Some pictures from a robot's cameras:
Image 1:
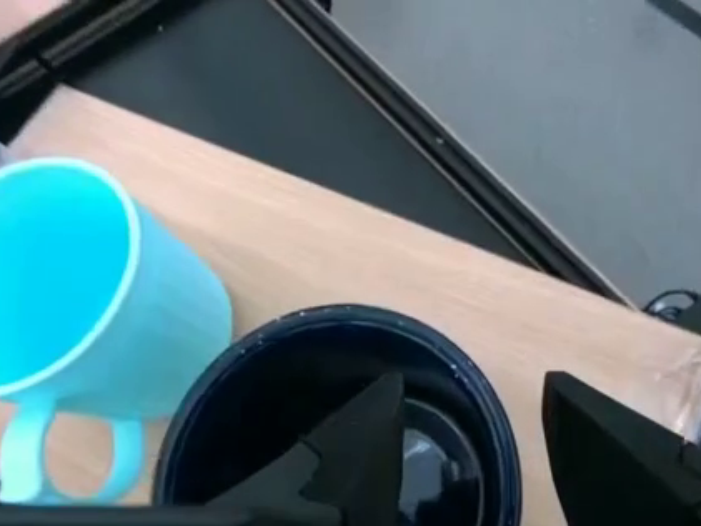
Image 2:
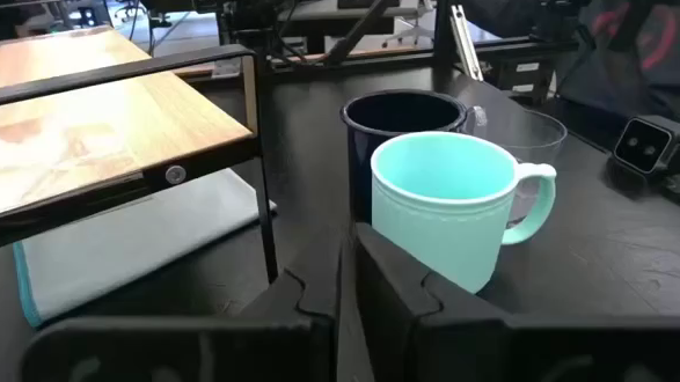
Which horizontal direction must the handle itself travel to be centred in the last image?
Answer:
left
